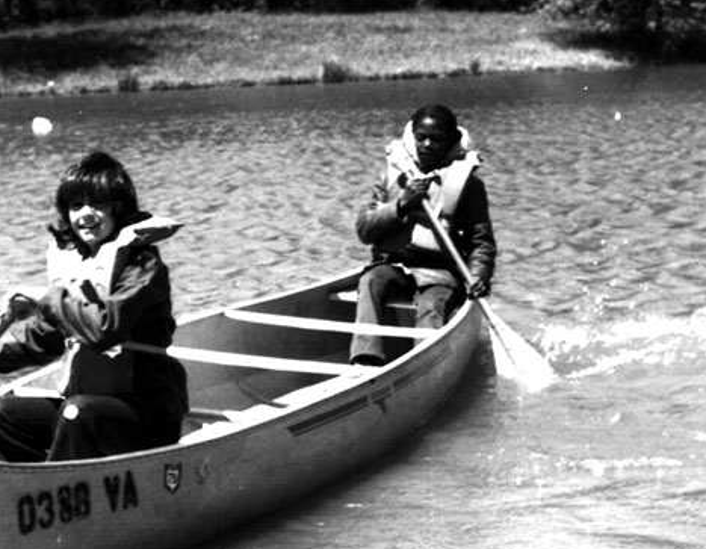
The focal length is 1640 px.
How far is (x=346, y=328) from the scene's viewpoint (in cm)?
894

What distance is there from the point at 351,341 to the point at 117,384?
3.63m

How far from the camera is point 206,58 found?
40584 millimetres

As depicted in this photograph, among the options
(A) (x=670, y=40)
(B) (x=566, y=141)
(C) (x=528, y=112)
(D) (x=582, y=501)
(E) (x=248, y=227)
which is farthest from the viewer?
(A) (x=670, y=40)

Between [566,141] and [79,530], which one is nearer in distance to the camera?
[79,530]

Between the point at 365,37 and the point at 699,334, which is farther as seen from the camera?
the point at 365,37

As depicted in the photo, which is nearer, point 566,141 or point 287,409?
point 287,409

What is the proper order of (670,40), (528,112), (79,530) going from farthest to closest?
(670,40) → (528,112) → (79,530)

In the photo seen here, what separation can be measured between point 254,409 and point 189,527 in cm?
141

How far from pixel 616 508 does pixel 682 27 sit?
3610cm

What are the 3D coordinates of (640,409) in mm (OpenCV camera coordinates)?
(1592, 746, 9101)

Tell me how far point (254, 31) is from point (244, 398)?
35415 mm

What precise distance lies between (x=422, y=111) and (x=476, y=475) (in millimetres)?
2475

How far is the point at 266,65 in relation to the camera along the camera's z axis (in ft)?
130

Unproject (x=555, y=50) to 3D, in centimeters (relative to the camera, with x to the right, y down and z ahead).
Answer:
(515, -569, 4197)

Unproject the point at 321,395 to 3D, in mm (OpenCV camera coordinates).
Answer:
(-152, 580, 7846)

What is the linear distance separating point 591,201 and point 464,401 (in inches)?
306

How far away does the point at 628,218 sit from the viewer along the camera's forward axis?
1555 centimetres

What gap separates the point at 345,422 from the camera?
764 centimetres

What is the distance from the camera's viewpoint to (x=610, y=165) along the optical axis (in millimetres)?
19972

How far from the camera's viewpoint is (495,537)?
7.01m

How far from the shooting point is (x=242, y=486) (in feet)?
22.8

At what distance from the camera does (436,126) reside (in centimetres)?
953
